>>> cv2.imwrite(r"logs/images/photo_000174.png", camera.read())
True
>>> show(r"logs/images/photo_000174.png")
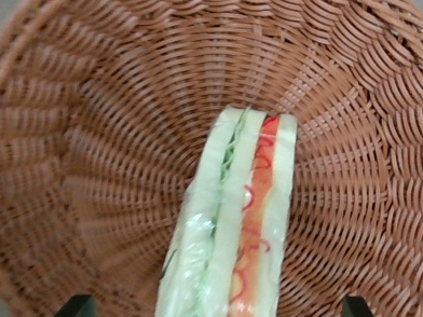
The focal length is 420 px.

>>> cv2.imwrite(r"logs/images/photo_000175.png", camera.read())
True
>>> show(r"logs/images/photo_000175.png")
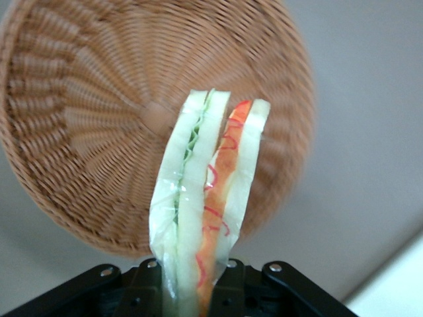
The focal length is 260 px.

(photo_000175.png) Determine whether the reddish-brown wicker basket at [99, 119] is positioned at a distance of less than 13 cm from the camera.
no
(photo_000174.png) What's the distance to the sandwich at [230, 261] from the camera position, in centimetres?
Estimated at 19.3 cm.
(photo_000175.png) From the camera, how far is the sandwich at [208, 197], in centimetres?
Approximately 12.1 cm.
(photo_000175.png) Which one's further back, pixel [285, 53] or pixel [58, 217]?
Pixel [58, 217], it's more distant.
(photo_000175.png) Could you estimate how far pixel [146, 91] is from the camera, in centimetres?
26.8 cm.
